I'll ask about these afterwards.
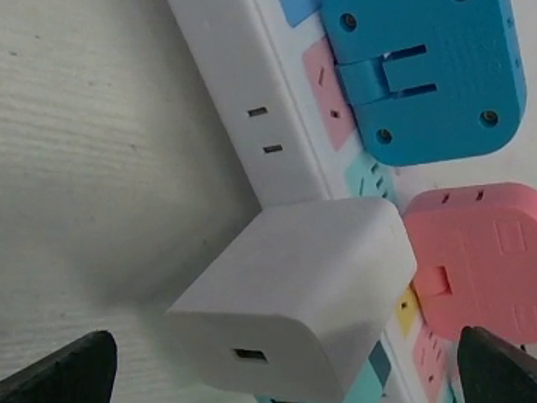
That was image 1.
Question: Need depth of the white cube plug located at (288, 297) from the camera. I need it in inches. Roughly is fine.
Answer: 6

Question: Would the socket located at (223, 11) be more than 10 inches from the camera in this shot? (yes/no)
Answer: no

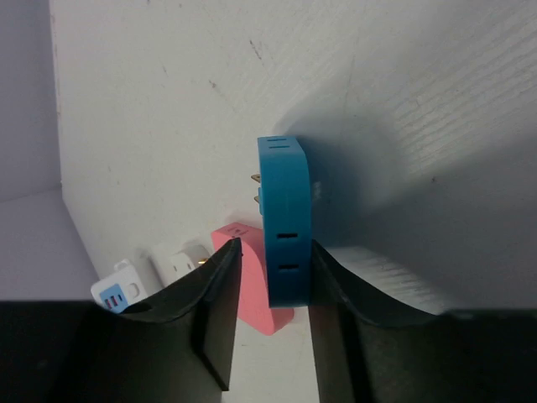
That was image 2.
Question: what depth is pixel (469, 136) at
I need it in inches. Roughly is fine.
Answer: 4

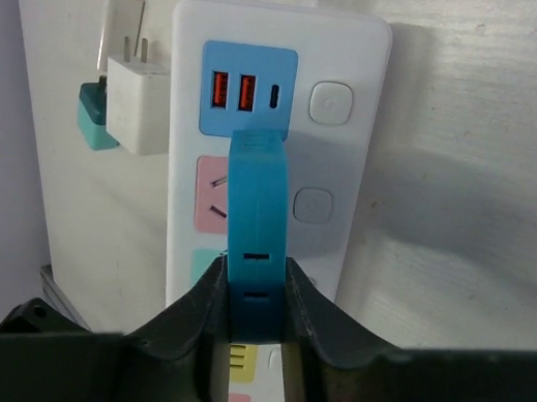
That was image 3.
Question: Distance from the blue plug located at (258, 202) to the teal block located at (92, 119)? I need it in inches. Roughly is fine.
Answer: 11

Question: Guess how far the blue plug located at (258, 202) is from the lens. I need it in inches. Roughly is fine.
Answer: 5

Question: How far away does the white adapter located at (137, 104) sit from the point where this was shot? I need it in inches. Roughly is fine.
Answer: 10

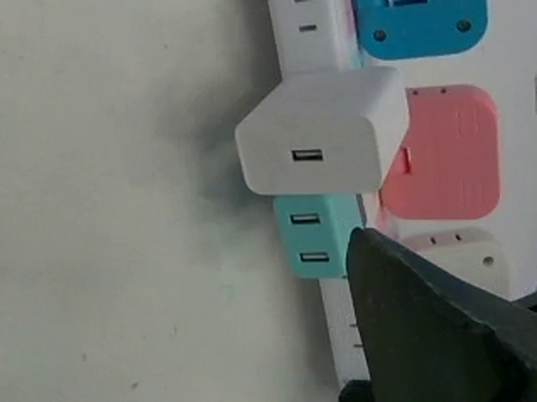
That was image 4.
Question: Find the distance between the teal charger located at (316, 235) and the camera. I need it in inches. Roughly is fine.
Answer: 11

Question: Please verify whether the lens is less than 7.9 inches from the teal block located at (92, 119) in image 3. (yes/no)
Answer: no

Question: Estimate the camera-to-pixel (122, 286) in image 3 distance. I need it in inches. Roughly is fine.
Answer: 17

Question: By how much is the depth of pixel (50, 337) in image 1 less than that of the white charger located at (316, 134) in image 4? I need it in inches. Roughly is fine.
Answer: 2

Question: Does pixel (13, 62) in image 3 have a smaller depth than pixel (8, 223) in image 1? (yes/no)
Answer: no

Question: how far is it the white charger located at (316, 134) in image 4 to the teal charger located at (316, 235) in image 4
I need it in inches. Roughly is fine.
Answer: 2

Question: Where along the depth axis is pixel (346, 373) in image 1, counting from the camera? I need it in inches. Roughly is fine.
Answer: 6

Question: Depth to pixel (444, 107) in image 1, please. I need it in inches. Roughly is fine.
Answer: 7

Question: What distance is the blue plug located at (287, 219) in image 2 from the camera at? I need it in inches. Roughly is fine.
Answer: 5

